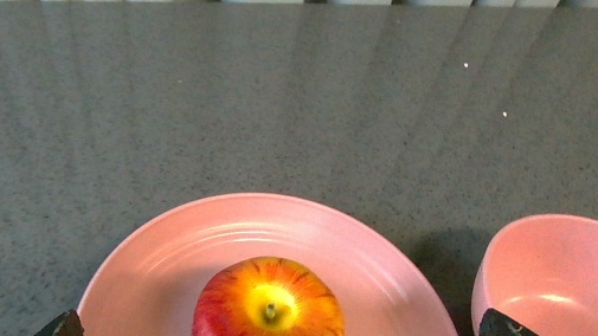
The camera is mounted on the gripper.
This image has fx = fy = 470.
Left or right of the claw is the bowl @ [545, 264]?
right

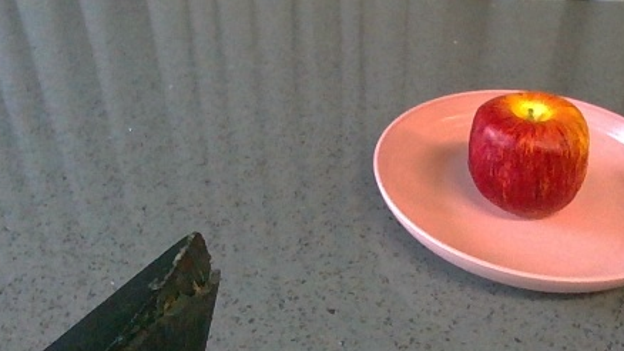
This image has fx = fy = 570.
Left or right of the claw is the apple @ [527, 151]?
right

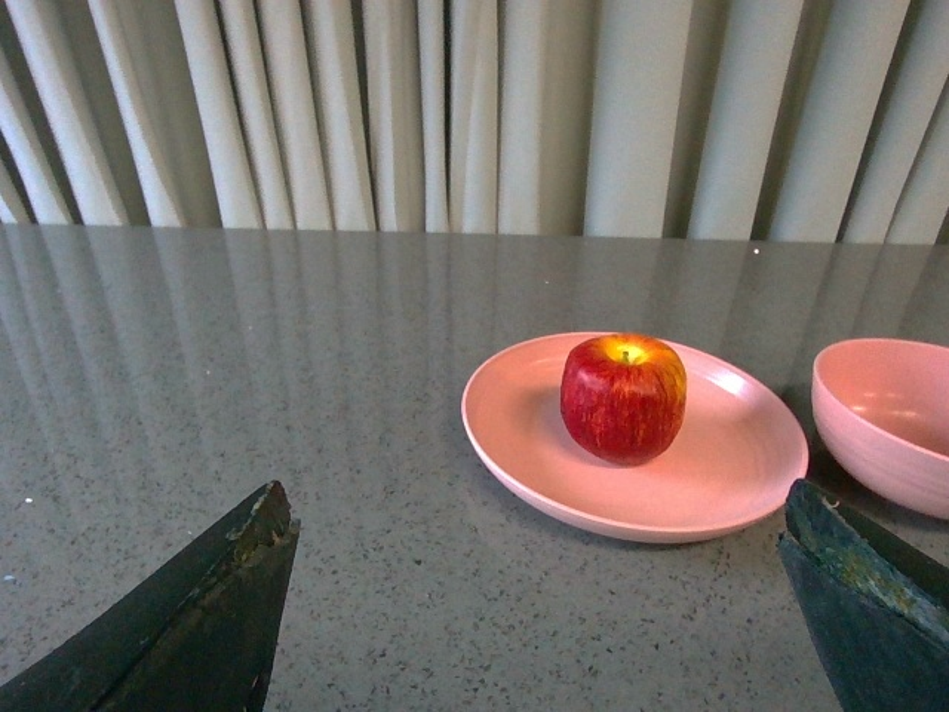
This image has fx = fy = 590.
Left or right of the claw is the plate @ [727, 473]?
right

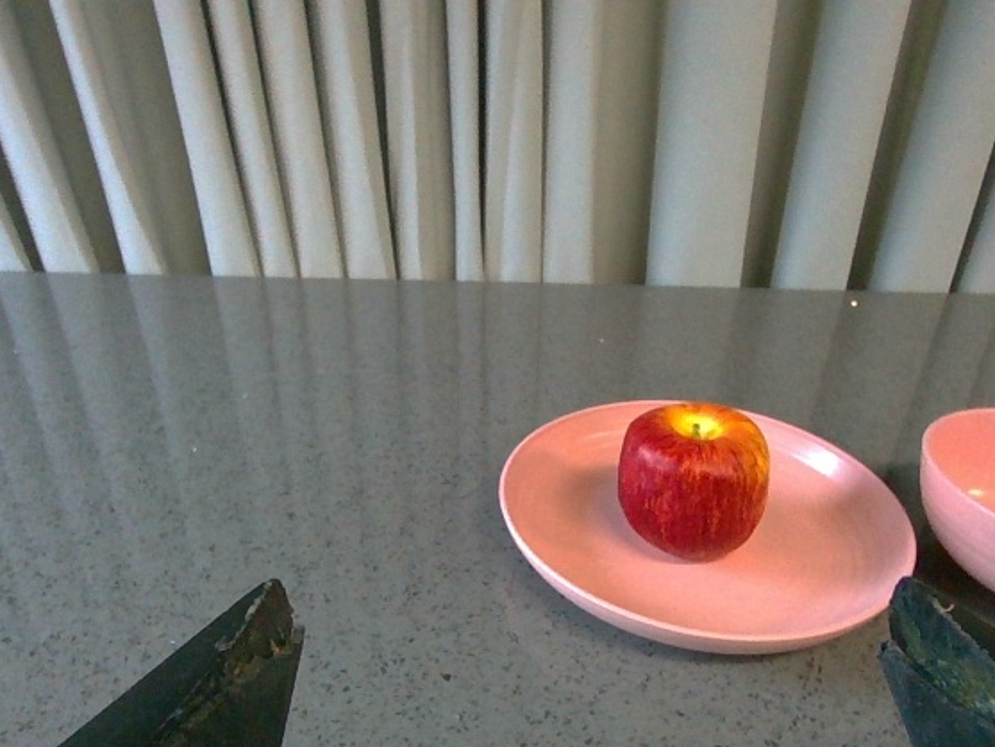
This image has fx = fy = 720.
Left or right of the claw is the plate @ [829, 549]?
right

